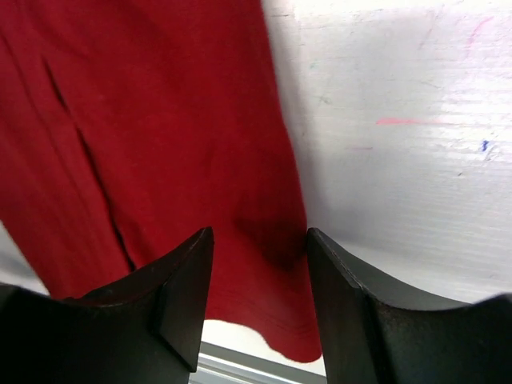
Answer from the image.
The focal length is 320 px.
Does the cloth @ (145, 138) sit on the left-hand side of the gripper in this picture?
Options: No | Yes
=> Yes
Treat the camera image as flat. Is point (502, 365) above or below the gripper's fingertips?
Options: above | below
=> below
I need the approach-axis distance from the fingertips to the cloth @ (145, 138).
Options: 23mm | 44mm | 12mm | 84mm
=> 44mm
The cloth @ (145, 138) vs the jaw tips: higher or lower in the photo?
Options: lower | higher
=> higher
